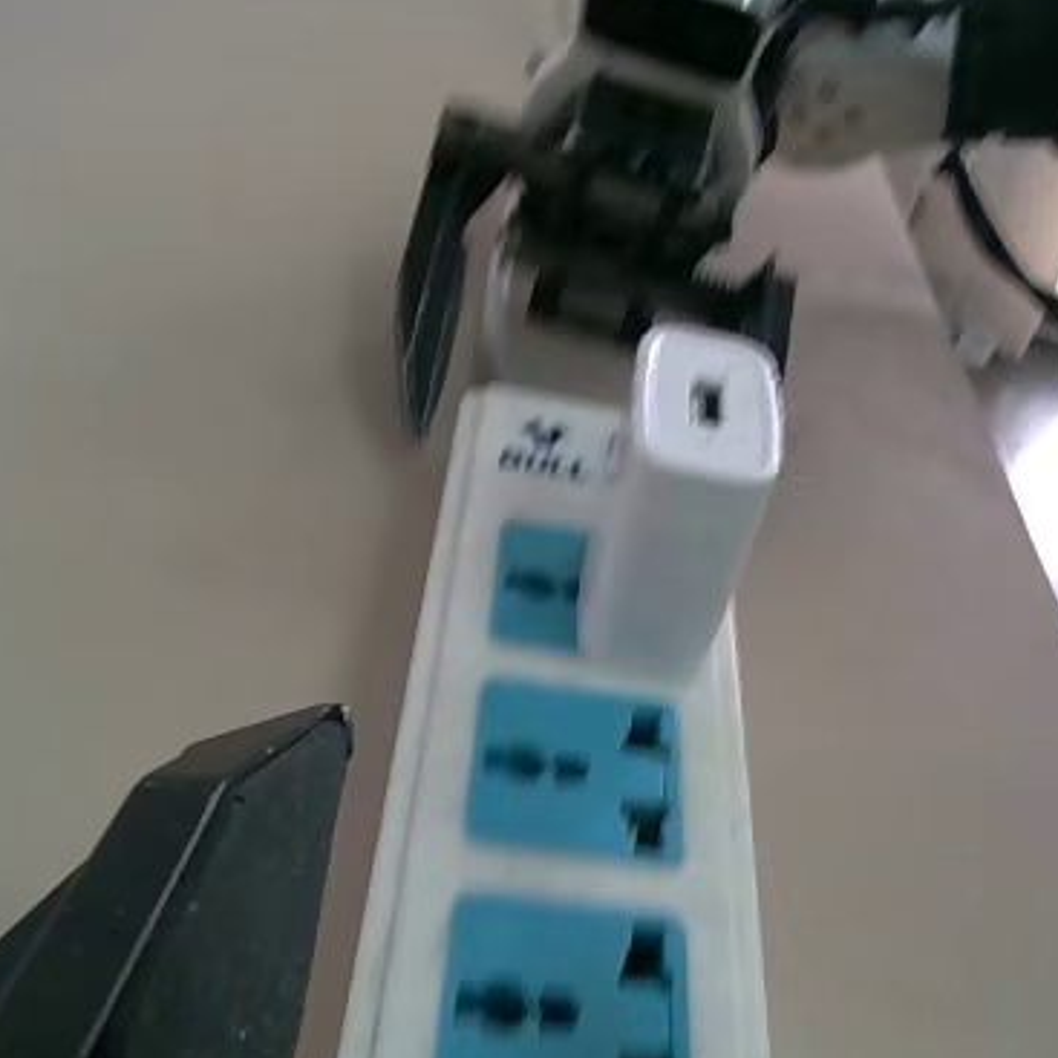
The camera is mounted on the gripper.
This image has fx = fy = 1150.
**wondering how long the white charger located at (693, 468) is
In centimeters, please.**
about 6 centimeters

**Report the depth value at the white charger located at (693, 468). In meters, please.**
about 0.17 meters

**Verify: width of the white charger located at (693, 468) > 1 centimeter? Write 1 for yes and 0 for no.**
1

